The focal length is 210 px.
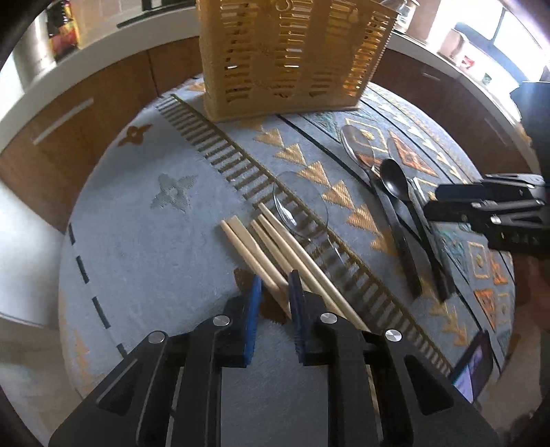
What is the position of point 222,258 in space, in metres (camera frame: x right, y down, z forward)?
(-0.035, 0.019, 0.136)

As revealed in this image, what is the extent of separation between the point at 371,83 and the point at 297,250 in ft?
1.096

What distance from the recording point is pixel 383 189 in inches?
6.79

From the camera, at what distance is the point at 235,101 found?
6.80 inches

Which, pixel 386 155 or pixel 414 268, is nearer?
pixel 414 268

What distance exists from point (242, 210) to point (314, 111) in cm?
14.9

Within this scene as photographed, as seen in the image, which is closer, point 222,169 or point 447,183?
point 222,169

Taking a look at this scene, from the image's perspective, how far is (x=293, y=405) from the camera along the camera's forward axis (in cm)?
10.0

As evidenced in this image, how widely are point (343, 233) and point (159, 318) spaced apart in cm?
14.4

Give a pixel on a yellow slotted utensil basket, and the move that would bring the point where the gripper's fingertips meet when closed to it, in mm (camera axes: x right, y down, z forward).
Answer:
[292,58], offset (16, -185, 10)

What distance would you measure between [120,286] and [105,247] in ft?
0.118

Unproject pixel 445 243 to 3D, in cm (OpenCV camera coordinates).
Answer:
(17.2, 1.5, 16.2)

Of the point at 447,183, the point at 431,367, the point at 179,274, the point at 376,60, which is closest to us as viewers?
the point at 431,367

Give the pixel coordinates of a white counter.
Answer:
(89, 56)

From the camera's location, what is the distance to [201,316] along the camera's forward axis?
119 millimetres

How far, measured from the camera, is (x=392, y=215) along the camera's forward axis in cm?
16.4

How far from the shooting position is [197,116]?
7.46 inches

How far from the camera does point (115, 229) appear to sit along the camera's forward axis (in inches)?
5.27

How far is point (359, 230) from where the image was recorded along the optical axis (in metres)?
0.155

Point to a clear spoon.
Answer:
(297, 210)

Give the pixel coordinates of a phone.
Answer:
[473, 368]
